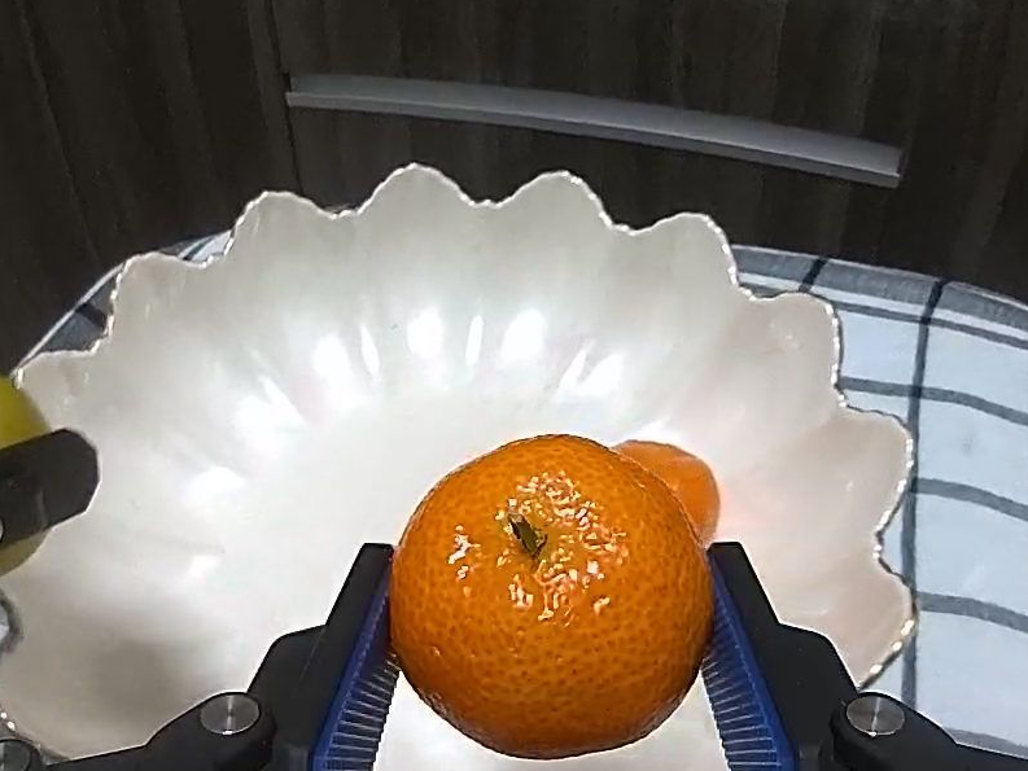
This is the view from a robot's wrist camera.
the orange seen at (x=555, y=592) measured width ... 4 centimetres
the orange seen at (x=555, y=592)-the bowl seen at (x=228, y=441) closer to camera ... the orange
